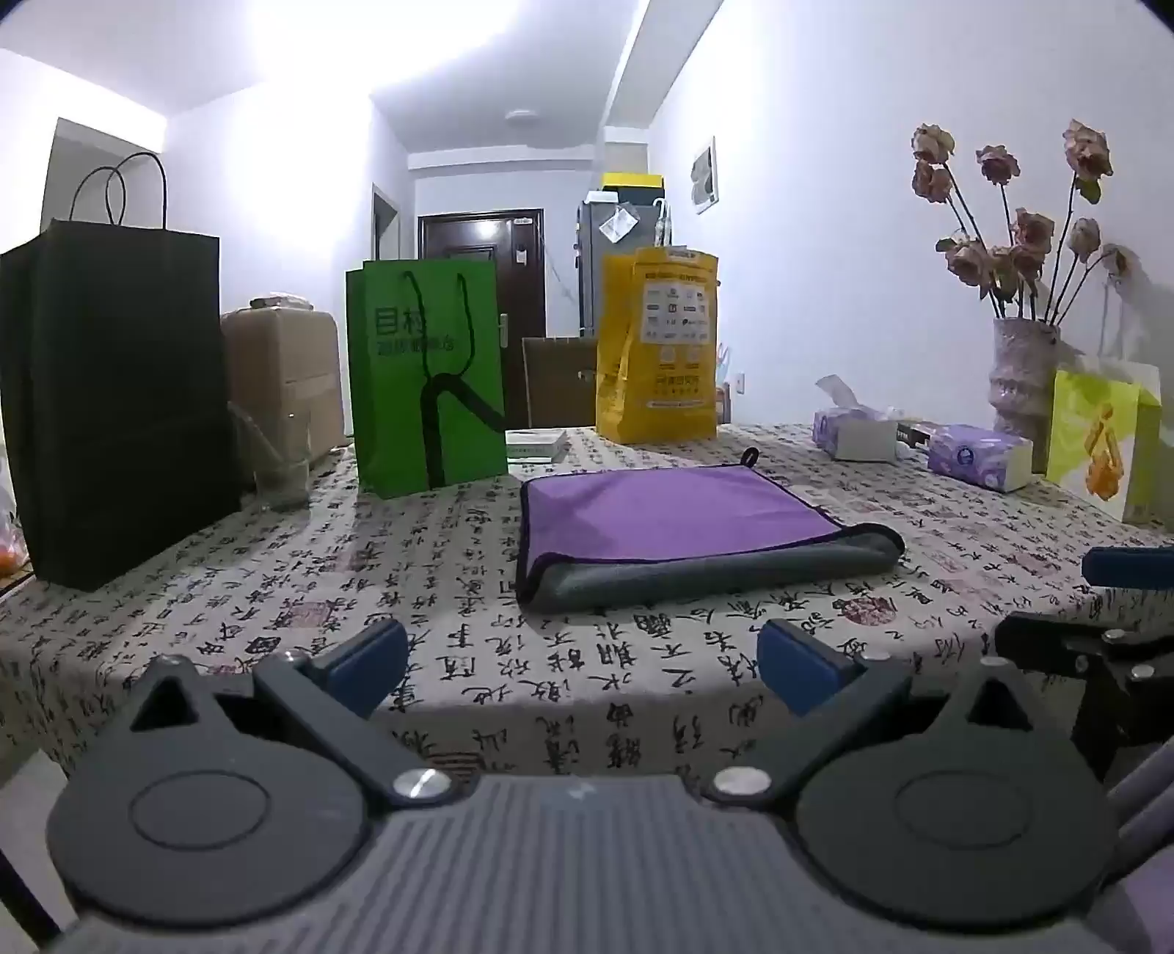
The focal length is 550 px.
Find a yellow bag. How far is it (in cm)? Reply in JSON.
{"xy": [658, 323], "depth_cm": 79.5}
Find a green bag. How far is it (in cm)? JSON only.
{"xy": [422, 323], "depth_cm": 58.3}
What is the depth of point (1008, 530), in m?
0.44
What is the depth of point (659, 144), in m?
3.21
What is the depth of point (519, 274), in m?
4.76
